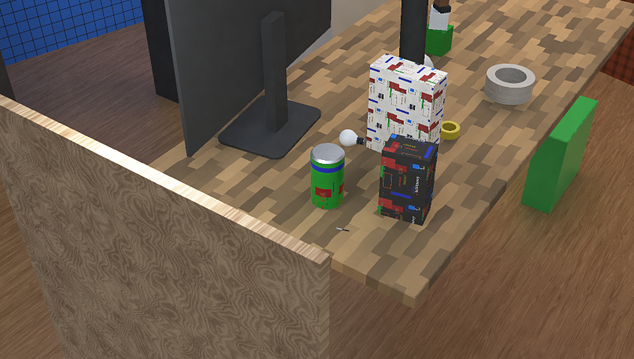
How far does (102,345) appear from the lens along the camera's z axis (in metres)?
1.385

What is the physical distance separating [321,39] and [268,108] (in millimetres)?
996

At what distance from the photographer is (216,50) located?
4.391ft

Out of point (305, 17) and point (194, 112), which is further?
point (305, 17)

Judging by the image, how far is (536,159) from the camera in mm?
2660

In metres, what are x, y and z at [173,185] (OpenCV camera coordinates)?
(-0.191, 0.007, 0.947)

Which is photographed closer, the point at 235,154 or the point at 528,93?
the point at 235,154

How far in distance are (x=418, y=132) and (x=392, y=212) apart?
0.192 m

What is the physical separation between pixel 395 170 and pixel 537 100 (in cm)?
59.1

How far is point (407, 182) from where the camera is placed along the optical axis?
1332mm

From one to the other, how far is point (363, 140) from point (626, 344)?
128.3 centimetres

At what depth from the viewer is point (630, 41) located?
342.0cm

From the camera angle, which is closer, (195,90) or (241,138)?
(195,90)

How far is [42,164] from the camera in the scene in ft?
3.688

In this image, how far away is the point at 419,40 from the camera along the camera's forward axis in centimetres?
157.7

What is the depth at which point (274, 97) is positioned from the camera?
5.104 feet

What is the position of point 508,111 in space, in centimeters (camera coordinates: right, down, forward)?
(45.5, -16.3, 170.0)
